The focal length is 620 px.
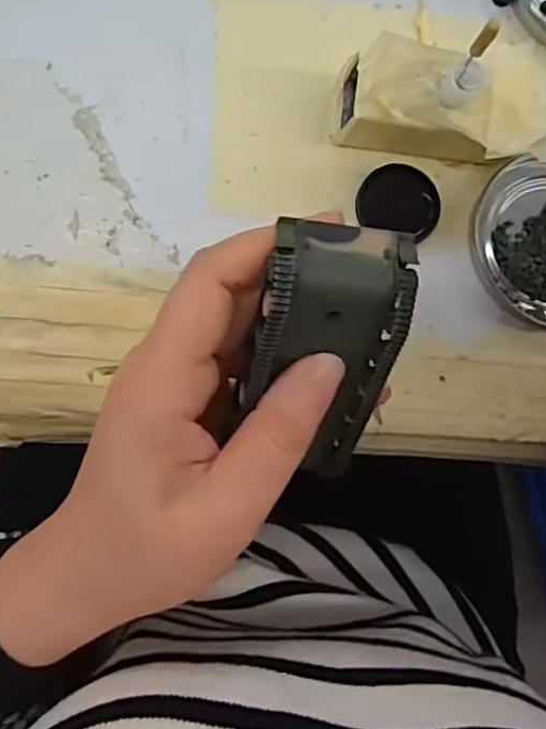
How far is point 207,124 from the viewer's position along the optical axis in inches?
10.29

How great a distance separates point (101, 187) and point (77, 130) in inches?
1.10

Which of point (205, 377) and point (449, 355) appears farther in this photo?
point (449, 355)

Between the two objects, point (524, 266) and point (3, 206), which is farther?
point (524, 266)

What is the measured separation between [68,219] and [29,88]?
0.062 metres

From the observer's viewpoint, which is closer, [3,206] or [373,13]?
[3,206]

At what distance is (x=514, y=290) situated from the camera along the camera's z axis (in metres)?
0.282

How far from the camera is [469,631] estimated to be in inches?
16.45

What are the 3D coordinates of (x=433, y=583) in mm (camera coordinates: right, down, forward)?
(95, 129, 416)

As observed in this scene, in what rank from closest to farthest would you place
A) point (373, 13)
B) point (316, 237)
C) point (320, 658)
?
point (316, 237) < point (320, 658) < point (373, 13)

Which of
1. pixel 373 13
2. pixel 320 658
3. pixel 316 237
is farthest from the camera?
pixel 373 13

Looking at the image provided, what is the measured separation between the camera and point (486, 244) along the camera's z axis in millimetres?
283

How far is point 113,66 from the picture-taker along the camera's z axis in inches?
10.06

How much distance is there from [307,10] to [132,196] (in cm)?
12.1

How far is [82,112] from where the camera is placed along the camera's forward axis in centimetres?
25.4

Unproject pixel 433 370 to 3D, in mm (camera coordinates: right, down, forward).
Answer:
(68, 1, 280)

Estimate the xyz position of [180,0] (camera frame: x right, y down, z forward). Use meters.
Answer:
(-0.042, -0.167, 0.262)

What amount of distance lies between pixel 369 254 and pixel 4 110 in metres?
0.177

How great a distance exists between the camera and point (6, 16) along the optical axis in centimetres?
24.8

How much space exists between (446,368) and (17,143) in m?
0.211

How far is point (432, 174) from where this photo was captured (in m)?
0.281

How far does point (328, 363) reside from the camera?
0.197 meters

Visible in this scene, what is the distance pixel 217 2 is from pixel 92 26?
5.8 cm
